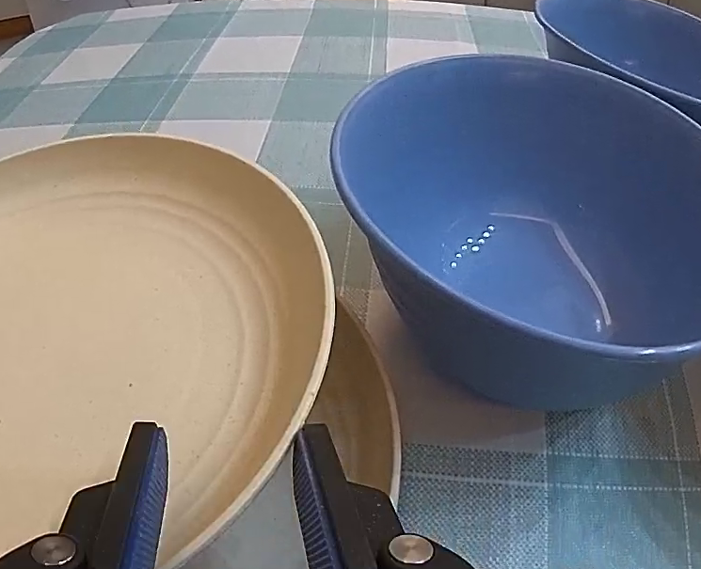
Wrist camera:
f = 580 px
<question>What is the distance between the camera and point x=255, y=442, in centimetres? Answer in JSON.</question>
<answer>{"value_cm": 15}</answer>
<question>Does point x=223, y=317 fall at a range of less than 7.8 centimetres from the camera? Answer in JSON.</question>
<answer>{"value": false}</answer>
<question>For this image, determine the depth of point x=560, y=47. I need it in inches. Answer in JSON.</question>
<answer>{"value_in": 11}</answer>
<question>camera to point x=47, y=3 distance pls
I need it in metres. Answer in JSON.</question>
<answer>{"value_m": 1.56}</answer>
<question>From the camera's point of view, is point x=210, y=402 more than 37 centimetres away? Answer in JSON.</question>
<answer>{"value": false}</answer>
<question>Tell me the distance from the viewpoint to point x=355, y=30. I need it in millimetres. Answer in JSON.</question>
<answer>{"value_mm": 479}</answer>
